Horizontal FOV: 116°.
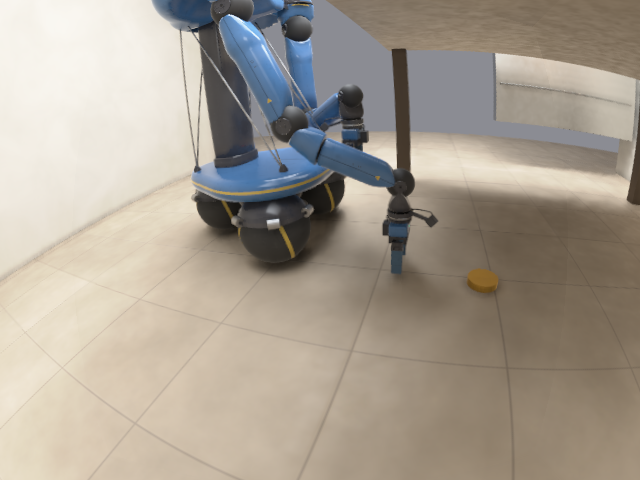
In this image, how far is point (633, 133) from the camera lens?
1.38 m

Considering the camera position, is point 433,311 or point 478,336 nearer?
point 478,336

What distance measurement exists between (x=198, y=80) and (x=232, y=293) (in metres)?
2.17

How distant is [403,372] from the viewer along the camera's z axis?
0.54 m

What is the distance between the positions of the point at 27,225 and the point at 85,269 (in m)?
0.59

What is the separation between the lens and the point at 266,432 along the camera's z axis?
1.478 feet

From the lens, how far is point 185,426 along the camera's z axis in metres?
0.46

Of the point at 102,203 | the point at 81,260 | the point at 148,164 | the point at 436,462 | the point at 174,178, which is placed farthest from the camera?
the point at 174,178

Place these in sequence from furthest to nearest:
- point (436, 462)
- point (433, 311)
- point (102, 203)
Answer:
point (102, 203)
point (433, 311)
point (436, 462)

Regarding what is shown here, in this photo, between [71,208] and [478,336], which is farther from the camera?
[71,208]

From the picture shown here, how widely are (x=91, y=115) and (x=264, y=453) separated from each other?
192.7cm

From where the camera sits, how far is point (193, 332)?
691 mm

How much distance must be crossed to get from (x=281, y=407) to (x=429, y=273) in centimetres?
53.7

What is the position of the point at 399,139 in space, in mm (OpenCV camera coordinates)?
(402, -508, 1506)

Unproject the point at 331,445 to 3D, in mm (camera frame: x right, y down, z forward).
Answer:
(18, 322, 422)

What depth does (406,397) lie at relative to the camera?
1.610ft

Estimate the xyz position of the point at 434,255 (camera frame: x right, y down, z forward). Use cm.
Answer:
(34.7, 4.7, 91.4)

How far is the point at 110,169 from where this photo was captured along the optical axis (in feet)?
5.30

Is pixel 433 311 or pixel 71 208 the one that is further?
pixel 71 208

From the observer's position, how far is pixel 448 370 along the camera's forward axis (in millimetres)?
529

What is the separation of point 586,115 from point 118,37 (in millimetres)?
3122

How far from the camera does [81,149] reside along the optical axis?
1394mm

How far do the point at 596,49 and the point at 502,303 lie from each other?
95.4 centimetres
